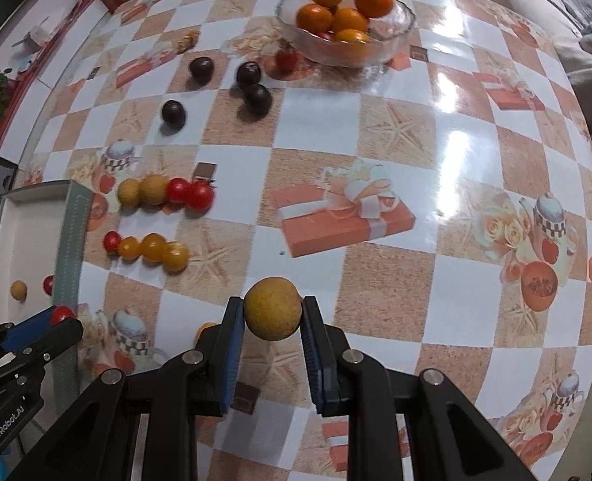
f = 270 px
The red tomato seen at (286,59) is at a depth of 204 millimetres.
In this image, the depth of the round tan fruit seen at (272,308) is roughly 109 millimetres.
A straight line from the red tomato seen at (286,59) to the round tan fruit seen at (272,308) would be 211 millimetres long.
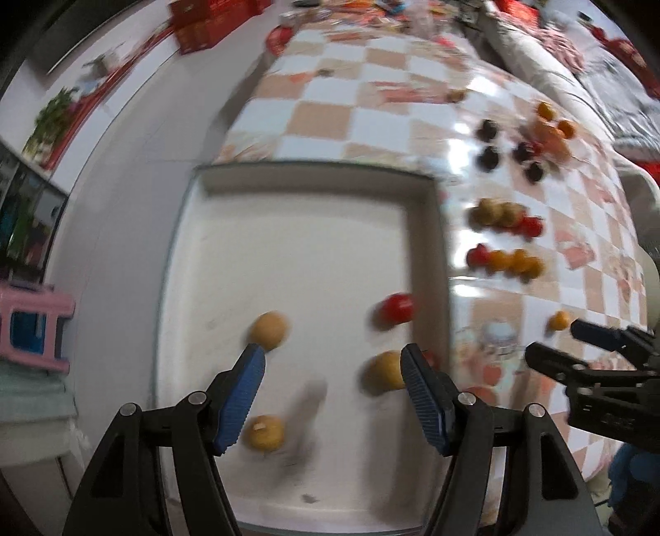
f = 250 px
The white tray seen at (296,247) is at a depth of 203 millimetres.
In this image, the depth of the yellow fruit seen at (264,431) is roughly 145 millimetres.
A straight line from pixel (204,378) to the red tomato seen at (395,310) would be 157 millimetres long.
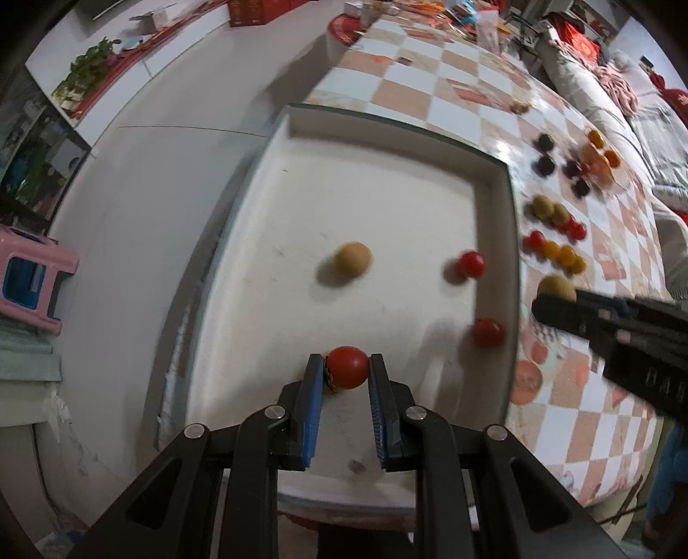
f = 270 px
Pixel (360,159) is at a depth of 216 millimetres.
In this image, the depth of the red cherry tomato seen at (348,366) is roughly 115 millimetres.
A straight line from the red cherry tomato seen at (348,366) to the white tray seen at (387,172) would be 175 millimetres long.
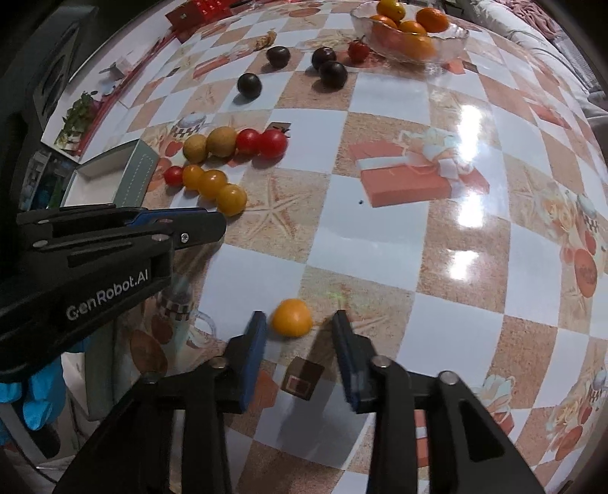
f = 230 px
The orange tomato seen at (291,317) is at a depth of 116 millimetres.
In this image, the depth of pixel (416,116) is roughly 142 millimetres.
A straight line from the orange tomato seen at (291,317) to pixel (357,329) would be 39 millimetres long.
